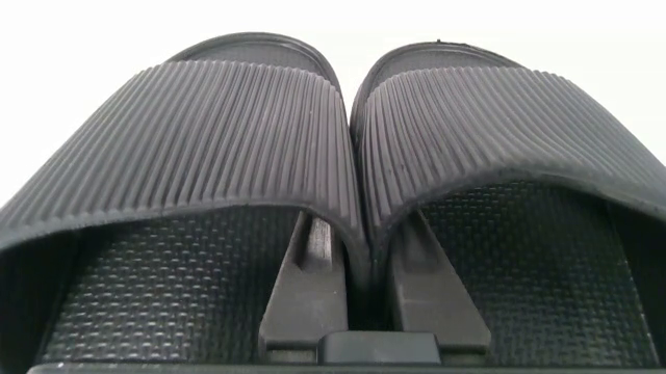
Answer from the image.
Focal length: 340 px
**Question:** depth from camera for the spot at <218, 27>
Tell me briefly.
**Answer:** Depth: 22.3 cm.

**Question:** Who is nearer to the camera, the spot at <604, 91> or the spot at <356, 71>? Tell me briefly.
**Answer:** The spot at <356, 71> sits closer.

**Question:** What's the camera depth reading for the spot at <524, 53>? Tell me briefly.
**Answer:** It's about 25.5 cm away.

**Question:** Estimate the distance from the camera to the spot at <524, 57>. Tell me briefly.
**Answer:** 25.7 cm, roughly.

**Question:** Does the spot at <325, 38> sit beyond the 50 cm mark from the camera? Write 1 for yes and 0 for no.
**Answer:** 0

